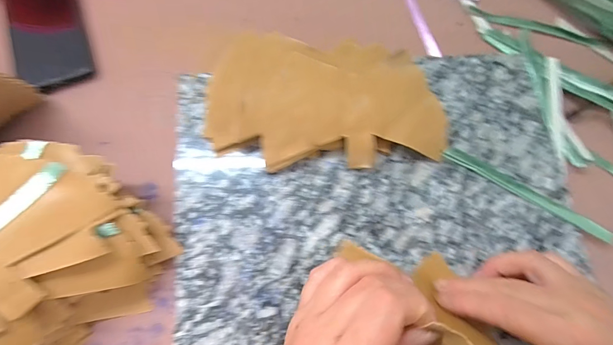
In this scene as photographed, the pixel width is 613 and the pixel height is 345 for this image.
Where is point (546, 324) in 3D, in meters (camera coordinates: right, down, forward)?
(0.149, 0.094, 0.197)

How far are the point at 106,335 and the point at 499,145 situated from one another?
38.4cm

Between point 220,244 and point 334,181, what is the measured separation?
0.114 meters

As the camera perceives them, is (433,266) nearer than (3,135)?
Yes

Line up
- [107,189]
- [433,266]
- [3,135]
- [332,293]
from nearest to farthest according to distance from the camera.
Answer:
[332,293], [107,189], [433,266], [3,135]

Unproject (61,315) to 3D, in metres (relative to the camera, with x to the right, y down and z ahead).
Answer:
(-0.181, 0.106, 0.234)

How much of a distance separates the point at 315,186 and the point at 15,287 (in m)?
0.224

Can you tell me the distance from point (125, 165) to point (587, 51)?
509mm

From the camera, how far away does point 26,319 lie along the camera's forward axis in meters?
0.215

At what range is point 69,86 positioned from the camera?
0.322m

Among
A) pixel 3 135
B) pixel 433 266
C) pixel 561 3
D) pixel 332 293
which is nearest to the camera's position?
pixel 332 293

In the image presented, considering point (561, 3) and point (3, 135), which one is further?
point (561, 3)

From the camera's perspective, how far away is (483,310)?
218 millimetres

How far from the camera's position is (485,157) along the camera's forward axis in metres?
0.296

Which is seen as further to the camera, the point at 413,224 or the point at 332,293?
the point at 413,224

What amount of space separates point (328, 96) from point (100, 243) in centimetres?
21.1

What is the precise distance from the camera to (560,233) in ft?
0.916

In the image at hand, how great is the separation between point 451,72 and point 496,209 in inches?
5.62

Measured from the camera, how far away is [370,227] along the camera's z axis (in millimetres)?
277

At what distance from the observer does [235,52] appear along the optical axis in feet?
0.900

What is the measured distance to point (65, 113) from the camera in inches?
12.39

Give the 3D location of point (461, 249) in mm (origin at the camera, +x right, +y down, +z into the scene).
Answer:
(134, 66, 273)

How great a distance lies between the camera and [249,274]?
10.36 inches
